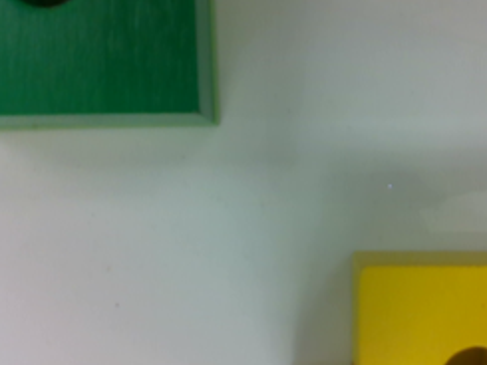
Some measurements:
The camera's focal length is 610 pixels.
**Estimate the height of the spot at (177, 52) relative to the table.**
2.8 centimeters

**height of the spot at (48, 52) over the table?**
2.9 centimeters

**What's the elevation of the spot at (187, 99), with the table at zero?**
2.8 centimeters

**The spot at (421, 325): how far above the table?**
3.2 centimeters

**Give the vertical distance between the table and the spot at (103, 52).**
2.9 centimeters

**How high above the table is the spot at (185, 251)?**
0.0 centimeters

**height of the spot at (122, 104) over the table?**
2.9 centimeters

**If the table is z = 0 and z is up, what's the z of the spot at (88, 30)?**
2.9 centimeters

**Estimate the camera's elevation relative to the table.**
15.4 centimeters

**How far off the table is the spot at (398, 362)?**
3.1 centimeters

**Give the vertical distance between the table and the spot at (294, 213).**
0.0 centimeters

